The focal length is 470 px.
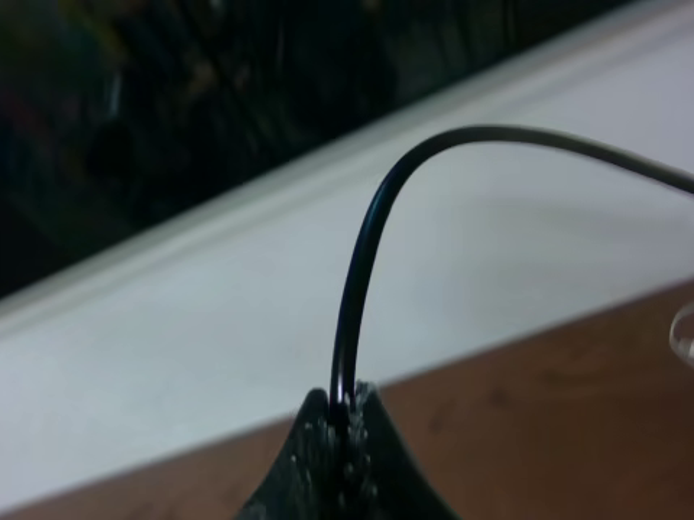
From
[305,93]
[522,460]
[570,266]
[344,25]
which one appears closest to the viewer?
[522,460]

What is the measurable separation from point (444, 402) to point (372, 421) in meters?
0.645

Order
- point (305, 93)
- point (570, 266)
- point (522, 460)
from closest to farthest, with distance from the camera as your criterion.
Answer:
point (522, 460) → point (570, 266) → point (305, 93)

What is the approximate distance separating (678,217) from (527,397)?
29.7 cm

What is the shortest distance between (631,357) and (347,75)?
128.0 cm

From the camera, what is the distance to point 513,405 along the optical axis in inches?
25.05

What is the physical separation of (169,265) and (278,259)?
0.132 meters

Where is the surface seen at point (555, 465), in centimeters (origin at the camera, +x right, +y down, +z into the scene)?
(24.9, 24.6, 56.6)

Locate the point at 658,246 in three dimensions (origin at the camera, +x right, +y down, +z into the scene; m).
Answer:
(0.406, -0.018, 0.621)

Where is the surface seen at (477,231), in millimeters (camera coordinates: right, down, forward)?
(159, -34, 576)

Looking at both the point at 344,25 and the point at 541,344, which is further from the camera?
the point at 344,25

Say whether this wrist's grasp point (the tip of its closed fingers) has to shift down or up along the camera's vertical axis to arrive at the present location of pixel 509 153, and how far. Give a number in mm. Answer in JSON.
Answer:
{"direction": "up", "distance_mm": 150}

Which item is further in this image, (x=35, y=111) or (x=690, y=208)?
(x=35, y=111)

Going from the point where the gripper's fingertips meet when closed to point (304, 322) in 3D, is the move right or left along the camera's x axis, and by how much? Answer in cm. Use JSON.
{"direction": "left", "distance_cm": 5.5}

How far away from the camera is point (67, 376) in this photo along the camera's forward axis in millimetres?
666

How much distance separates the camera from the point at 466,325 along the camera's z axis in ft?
2.226

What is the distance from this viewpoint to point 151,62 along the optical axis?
4.861 ft

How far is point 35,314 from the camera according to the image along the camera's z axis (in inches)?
23.61

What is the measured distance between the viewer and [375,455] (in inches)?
2.54

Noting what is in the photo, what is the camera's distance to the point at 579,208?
57.0 cm

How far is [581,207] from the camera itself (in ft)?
1.866

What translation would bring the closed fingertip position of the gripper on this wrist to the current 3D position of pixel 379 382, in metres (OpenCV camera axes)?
(0.054, 0.157, 0.644)

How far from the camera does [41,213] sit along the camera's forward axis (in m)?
1.688

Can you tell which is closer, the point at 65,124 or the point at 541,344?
the point at 541,344

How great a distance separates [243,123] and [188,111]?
0.188 meters

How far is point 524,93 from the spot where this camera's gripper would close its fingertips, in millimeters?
472

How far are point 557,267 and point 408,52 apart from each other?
3.876 ft
